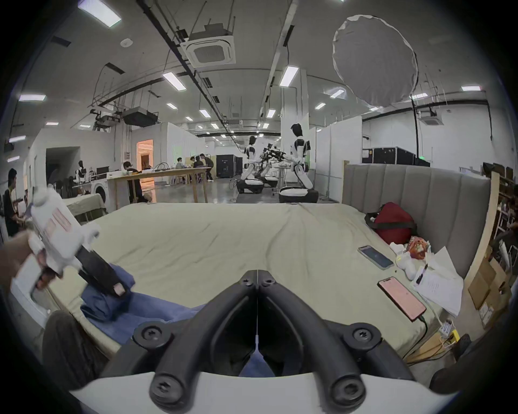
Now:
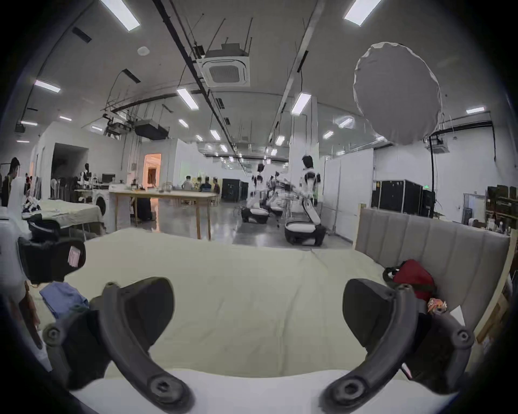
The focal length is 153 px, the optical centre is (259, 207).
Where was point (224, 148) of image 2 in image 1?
[215, 126]
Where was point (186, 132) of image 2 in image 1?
[175, 115]
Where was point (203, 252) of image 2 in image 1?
[198, 209]
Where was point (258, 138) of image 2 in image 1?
[249, 113]
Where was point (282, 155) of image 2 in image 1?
[274, 129]
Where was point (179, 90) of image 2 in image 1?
[164, 74]
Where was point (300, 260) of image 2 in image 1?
[287, 210]
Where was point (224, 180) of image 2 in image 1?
[218, 157]
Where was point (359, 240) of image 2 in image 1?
[344, 194]
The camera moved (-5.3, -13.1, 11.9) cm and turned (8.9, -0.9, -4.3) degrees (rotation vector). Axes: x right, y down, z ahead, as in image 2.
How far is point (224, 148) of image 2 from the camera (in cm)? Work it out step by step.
In image 1: (215, 126)
Lens distortion: too large to triangulate
Depth ≈ 820.5 cm
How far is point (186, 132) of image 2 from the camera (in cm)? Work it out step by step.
In image 1: (175, 115)
Lens distortion: too large to triangulate
Depth ≈ 770.7 cm
